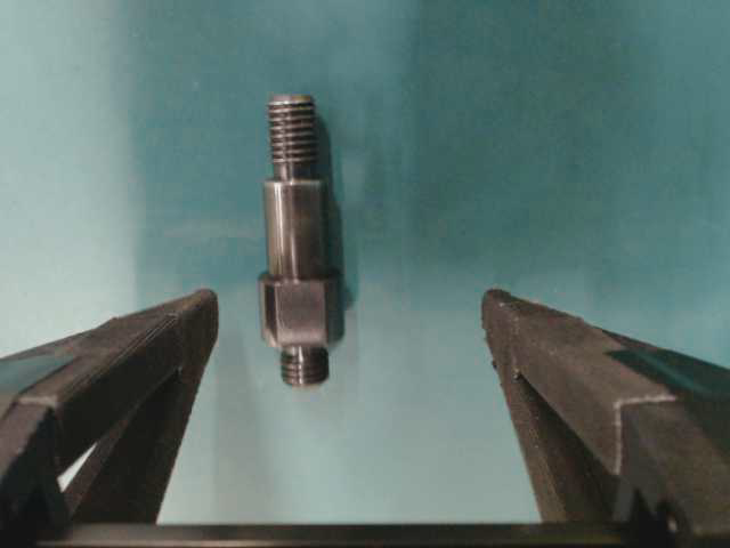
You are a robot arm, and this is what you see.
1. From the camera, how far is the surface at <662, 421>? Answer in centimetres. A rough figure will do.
8 cm
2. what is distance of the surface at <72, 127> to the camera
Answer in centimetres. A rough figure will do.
16 cm
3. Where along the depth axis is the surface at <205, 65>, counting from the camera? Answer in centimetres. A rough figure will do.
16 cm
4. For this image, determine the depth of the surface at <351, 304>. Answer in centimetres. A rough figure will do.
18 cm
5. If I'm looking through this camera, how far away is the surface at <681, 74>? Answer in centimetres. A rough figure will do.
17 cm
